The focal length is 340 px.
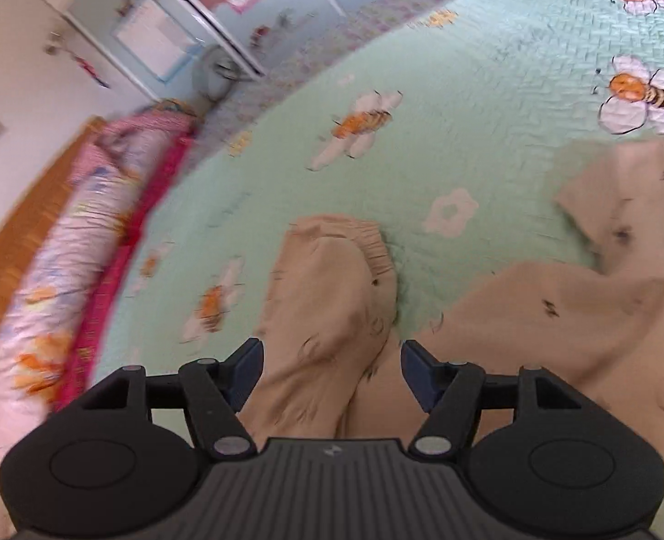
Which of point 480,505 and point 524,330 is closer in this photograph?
point 480,505

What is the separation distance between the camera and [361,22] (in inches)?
35.05

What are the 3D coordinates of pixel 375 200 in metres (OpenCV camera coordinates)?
(0.044, -0.070, 0.339)

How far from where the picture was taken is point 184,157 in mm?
1245

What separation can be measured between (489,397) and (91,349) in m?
0.857

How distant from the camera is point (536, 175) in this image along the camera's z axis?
0.754ft

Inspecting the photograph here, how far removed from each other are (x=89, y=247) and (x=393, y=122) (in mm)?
844

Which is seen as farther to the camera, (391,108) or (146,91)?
(146,91)

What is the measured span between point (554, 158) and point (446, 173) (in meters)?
0.104

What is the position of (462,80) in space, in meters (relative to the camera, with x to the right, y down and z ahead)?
(0.168, -0.245, 0.370)

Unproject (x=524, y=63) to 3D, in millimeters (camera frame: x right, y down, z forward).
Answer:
(235, -252, 312)

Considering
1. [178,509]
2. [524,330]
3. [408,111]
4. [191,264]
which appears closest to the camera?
[178,509]

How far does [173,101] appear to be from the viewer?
4.322 feet

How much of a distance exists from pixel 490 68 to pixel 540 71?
7.7 cm

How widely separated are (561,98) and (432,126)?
0.152 metres

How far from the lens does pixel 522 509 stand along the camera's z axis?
41 millimetres

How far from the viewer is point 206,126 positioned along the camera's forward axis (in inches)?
53.84

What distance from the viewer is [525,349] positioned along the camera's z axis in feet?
0.437

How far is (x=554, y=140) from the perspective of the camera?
0.768 feet

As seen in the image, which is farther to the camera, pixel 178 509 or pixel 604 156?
pixel 604 156

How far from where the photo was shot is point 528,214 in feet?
0.720

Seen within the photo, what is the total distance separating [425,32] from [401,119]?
32.6 cm

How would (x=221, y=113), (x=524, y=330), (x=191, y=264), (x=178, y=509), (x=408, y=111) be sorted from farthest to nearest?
(x=221, y=113) → (x=191, y=264) → (x=408, y=111) → (x=524, y=330) → (x=178, y=509)
